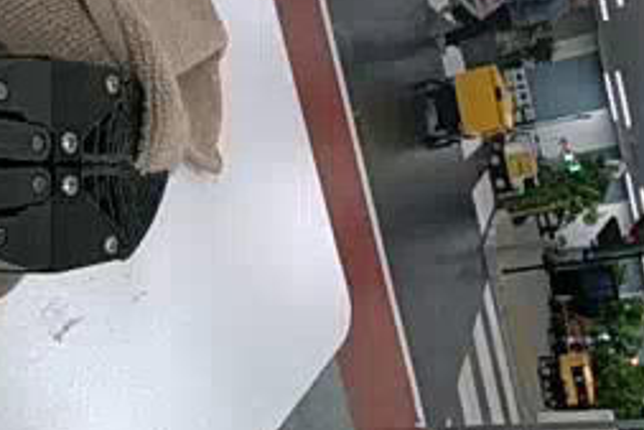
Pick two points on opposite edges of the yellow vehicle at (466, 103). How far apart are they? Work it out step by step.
Real size ≈ 54.2 cm
Opposite edges: (461, 74), (472, 136)
Apparent size = √((472 - 461)² + (136 - 74)²) = 63 px
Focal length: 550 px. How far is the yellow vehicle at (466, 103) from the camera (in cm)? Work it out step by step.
Depth = focal length × real size / apparent size = 550 × 54.2 / 63 = 473.2 cm
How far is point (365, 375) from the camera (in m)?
2.61
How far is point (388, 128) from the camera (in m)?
3.91
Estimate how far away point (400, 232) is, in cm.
364.5
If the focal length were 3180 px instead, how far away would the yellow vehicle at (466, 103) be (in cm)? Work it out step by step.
Depth = focal length × real size / apparent size = 3180 × 54.2 / 63 = 2735.8 cm
